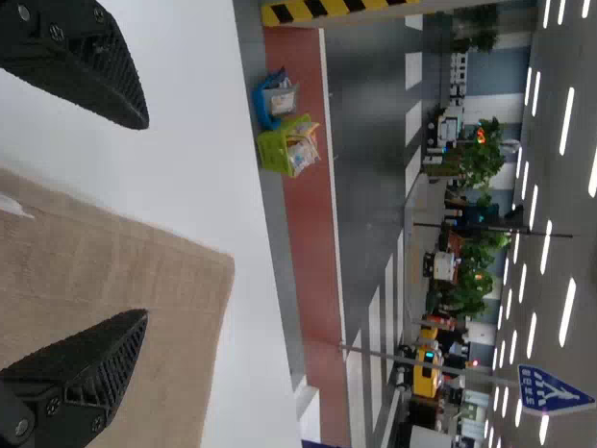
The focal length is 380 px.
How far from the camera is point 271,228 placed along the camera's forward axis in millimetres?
2262

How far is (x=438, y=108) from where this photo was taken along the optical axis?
10.728 meters

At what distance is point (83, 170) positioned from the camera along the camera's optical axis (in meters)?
0.281

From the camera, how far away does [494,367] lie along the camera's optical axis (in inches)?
429.45

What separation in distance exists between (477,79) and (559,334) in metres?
9.070

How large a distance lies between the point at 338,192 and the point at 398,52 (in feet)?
10.367

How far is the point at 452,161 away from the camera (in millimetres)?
8627

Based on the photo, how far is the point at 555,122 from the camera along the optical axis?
25.971 ft

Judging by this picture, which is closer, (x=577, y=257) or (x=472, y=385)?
(x=577, y=257)

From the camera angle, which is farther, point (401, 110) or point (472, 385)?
point (472, 385)

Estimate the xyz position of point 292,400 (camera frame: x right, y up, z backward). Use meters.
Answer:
(-0.010, -0.308, -0.661)

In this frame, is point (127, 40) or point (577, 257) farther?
point (577, 257)

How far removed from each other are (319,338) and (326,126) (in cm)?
175.5

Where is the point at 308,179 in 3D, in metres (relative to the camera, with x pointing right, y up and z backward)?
(0.069, 0.323, -2.724)

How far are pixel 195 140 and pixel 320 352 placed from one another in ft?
10.205

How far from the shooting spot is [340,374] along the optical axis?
3863 mm

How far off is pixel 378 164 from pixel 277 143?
2973 mm

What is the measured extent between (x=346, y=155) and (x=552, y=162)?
6624 millimetres

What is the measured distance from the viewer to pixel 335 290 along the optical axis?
3.489m

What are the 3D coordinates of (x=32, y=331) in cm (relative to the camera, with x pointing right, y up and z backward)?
(-18.5, -7.4, -25.9)

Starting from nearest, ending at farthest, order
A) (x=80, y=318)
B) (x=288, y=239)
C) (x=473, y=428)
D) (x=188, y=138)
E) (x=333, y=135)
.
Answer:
(x=80, y=318), (x=188, y=138), (x=288, y=239), (x=333, y=135), (x=473, y=428)

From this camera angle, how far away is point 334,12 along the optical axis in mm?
1854

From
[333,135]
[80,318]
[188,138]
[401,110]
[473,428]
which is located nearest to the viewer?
[80,318]
